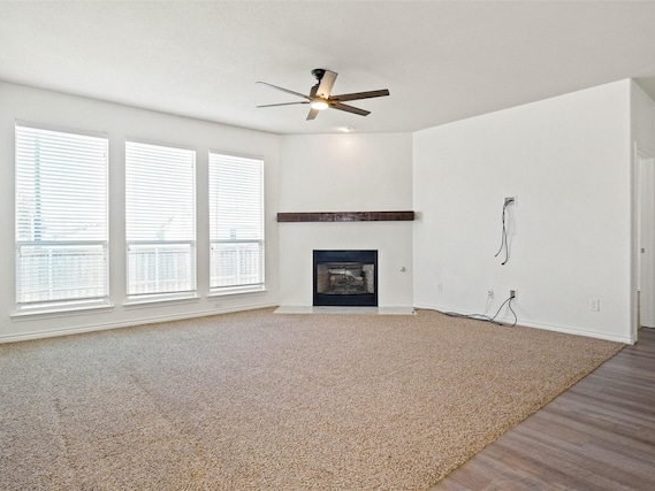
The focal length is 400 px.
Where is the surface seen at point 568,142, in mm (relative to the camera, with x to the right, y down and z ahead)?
(2677, -1151, 4355)

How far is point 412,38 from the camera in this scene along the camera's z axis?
3088 millimetres

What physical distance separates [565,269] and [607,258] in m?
0.43

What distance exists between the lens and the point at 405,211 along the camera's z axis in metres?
6.07

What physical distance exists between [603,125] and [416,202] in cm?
256

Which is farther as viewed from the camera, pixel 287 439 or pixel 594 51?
pixel 594 51

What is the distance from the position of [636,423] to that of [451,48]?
294cm

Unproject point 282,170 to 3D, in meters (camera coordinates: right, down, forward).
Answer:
(-0.69, -1.17, 6.22)

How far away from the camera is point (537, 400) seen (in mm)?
2575

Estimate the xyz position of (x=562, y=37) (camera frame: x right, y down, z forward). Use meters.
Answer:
(1.83, -1.62, 3.05)

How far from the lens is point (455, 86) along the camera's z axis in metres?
4.14

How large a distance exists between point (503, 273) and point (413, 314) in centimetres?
129

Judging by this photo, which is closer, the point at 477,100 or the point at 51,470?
the point at 51,470

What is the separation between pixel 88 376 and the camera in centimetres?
315

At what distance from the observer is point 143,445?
2081 millimetres

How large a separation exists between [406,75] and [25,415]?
3973 mm

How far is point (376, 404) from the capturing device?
8.35ft

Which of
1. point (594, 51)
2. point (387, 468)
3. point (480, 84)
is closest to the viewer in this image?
point (387, 468)

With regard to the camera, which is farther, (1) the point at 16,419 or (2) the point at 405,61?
(2) the point at 405,61

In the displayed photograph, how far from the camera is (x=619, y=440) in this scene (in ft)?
6.81

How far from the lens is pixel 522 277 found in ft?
15.8

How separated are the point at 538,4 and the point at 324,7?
1.42 metres

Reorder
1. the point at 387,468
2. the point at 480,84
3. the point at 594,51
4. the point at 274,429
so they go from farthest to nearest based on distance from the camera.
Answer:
the point at 480,84, the point at 594,51, the point at 274,429, the point at 387,468
